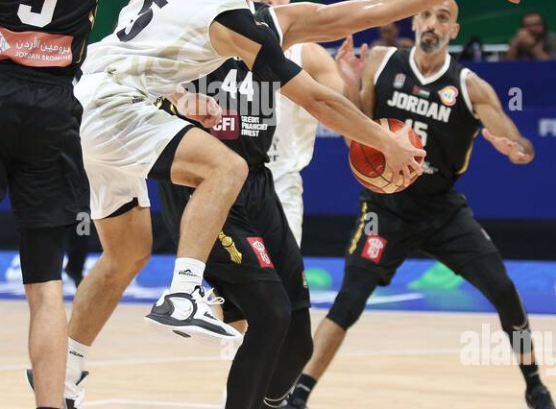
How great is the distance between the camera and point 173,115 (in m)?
6.08

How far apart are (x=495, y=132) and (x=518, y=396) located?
160 cm

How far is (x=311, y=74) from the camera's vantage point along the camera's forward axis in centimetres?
806

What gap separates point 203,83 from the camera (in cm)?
666

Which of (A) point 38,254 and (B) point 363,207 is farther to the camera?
(B) point 363,207

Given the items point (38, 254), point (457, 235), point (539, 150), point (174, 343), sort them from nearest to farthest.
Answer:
1. point (38, 254)
2. point (457, 235)
3. point (174, 343)
4. point (539, 150)

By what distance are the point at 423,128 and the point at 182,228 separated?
284cm

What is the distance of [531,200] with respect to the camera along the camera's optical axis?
46.8 ft

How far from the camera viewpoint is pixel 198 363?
10.3 m

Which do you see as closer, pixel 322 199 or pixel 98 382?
pixel 98 382

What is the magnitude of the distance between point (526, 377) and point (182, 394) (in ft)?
6.60

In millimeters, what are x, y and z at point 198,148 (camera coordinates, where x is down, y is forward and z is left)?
(-209, 5900, 296)

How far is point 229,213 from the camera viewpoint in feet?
20.0

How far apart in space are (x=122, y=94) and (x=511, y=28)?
32.7 ft

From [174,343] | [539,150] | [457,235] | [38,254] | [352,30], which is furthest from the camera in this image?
[539,150]

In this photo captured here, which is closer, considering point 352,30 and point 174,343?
point 352,30

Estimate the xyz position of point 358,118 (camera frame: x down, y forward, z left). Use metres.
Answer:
(-0.32, 5.87, -0.30)

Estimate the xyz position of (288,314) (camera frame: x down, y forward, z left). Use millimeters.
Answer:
(406, 5902, -39)

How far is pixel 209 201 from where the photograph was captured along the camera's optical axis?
583cm

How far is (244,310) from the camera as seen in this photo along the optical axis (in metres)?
5.95

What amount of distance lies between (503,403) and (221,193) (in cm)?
341

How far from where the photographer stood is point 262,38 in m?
5.79

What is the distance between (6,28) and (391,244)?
329cm
